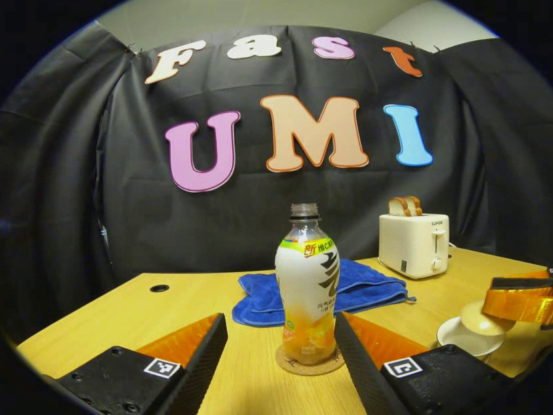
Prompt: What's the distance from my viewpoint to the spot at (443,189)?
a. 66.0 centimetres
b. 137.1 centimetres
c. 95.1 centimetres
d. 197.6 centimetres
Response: a. 66.0 centimetres

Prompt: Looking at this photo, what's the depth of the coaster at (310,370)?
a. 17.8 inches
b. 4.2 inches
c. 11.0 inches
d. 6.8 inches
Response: d. 6.8 inches

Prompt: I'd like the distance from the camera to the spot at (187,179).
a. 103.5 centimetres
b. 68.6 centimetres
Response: b. 68.6 centimetres

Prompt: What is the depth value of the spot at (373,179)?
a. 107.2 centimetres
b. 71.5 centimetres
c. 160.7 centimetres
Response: b. 71.5 centimetres

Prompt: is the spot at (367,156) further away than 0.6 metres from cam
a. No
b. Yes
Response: b. Yes

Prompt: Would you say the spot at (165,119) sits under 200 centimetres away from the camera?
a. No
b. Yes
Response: b. Yes

